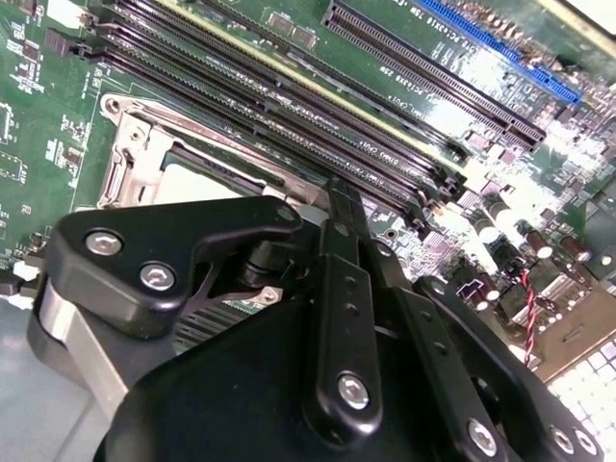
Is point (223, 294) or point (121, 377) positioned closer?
point (121, 377)

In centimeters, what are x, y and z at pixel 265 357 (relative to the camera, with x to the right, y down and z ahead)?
(-0.8, 2.4, 7.0)

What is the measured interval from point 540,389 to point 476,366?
1.5 cm

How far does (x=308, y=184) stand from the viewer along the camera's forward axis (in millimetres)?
159

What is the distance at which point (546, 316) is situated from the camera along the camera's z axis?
0.171 metres

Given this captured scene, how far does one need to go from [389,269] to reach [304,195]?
58 millimetres

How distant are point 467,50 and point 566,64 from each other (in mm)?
46

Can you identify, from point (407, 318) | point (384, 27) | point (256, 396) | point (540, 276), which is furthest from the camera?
point (540, 276)

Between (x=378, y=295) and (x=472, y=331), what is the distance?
0.090 feet

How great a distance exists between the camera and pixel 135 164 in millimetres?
152

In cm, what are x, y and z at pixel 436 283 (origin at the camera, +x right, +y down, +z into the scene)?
(4.2, 1.8, 12.2)

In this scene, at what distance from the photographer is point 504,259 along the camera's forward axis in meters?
0.165

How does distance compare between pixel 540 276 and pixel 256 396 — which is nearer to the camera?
pixel 256 396

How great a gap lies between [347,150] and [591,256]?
114mm

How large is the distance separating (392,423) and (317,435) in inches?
0.64

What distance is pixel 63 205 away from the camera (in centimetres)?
17.1

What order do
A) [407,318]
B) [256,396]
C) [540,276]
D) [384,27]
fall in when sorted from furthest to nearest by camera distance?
[540,276] > [384,27] > [407,318] > [256,396]

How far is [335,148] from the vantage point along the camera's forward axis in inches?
5.85

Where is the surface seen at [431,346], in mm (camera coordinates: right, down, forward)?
(27, 25, 82)

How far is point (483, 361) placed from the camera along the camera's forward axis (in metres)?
0.099

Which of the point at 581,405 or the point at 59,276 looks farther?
the point at 581,405

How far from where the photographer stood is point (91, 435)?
16.6cm

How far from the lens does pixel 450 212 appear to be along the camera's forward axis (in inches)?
5.74
